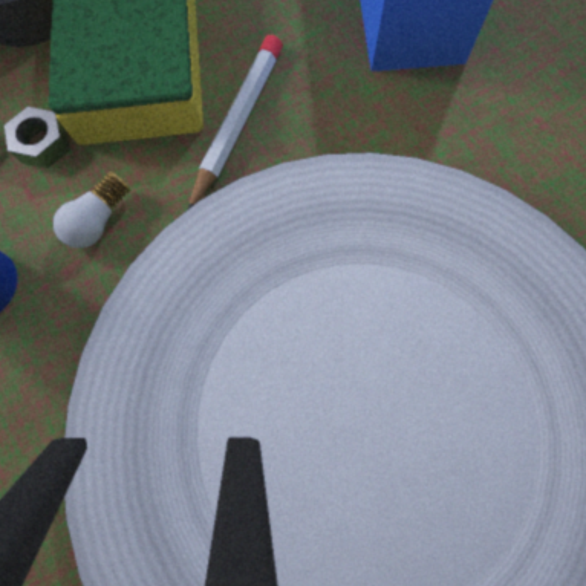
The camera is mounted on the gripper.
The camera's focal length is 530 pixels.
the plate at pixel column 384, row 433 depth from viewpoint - 23 centimeters
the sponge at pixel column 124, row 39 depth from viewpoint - 25 centimeters
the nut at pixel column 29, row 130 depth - 27 centimeters
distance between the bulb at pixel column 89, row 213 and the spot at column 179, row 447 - 11 centimeters
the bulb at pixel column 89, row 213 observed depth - 24 centimeters
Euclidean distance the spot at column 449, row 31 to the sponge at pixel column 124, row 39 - 16 centimeters
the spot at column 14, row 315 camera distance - 25 centimeters
